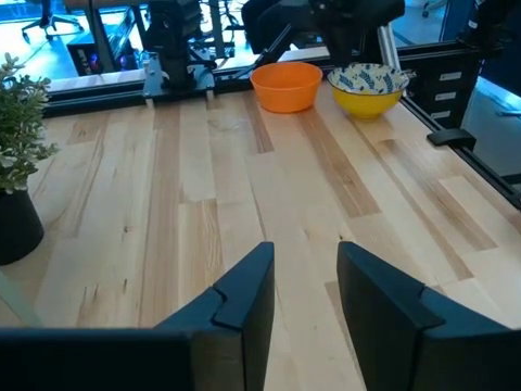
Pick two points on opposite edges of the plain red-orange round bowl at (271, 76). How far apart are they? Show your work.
Real size ~ 10.3 cm
Opposite edges: (254, 87), (318, 87)
Size in the image = 318 - 254 = 64 px
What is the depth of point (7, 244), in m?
0.34
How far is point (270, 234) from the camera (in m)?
0.37
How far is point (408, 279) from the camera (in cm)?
7.8
